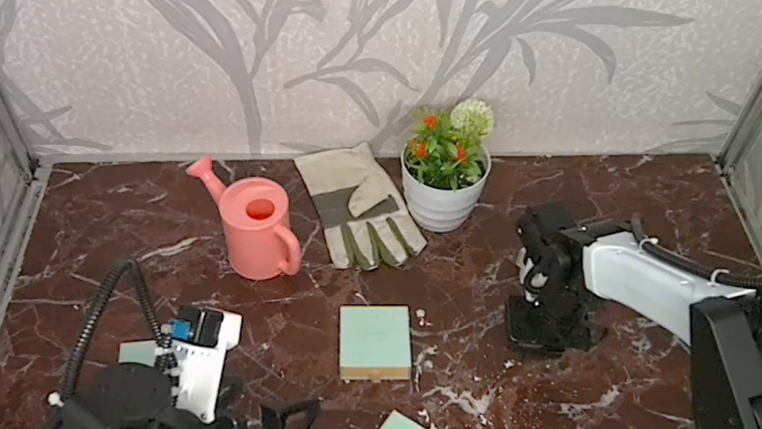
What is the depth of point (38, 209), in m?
1.18
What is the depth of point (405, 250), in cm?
109.3
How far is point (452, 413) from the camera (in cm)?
95.1
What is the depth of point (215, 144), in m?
1.26
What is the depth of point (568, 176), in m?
1.22
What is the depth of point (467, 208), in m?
1.09
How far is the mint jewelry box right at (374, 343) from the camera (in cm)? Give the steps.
Real span ≈ 9.8 cm
Opposite edges: (337, 343), (412, 343)
Apparent span = 412 - 337 = 75 px
Focal length ≈ 740 px
Depth = focal length × real span / apparent span = 740 × 9.8 / 75 = 96.7 cm
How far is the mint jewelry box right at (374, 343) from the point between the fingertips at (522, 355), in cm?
20.0
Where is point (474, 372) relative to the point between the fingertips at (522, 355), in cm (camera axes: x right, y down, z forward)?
-6.6, 2.0, -0.6
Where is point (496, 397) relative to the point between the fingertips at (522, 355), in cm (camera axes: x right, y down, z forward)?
-4.1, 4.9, -2.9
